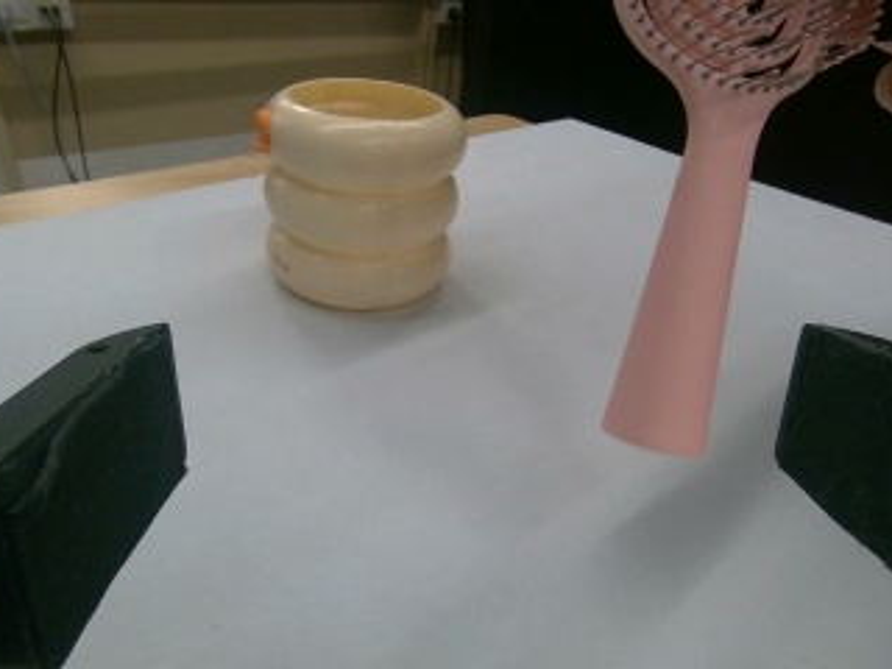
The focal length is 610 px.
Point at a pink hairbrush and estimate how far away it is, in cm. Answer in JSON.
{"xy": [737, 48], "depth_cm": 17.0}
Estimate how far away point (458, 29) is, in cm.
173.8
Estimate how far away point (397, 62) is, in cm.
170.3
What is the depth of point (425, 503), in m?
0.225
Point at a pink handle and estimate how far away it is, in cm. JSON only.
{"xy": [664, 391], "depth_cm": 18.5}
